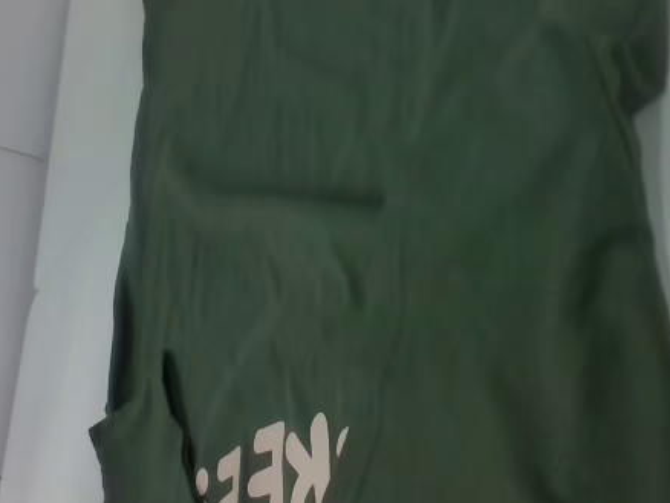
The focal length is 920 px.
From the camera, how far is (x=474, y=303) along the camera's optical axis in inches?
12.30

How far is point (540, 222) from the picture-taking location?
29.1 centimetres

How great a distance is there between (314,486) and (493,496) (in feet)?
0.398

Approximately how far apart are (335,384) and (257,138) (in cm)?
19.3

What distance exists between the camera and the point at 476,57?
13.67 inches

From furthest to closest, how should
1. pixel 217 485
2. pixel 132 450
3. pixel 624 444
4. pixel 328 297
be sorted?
pixel 132 450 → pixel 217 485 → pixel 328 297 → pixel 624 444

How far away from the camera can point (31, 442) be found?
885 mm

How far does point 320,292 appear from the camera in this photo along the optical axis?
1.362 ft

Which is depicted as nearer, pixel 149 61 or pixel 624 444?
pixel 624 444

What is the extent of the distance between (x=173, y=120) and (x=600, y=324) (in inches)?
18.81

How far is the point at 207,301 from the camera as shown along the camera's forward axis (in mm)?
540

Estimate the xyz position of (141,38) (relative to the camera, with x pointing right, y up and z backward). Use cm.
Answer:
(-17.5, 19.3, -84.8)

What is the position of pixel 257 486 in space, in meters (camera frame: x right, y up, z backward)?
(-0.036, -0.110, -0.434)

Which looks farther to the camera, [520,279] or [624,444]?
[520,279]

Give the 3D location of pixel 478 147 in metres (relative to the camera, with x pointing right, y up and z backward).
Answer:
(0.051, 0.037, -0.331)

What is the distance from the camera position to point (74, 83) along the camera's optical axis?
1097 millimetres

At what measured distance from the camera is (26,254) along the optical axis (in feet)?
3.589

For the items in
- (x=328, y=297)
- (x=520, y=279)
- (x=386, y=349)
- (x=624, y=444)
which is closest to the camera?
(x=624, y=444)

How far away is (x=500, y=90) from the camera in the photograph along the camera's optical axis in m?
0.325

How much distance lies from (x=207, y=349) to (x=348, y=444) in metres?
0.174

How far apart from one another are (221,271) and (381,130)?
16.9 centimetres

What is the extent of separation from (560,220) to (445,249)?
0.197 feet

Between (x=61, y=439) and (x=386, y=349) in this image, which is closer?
(x=386, y=349)
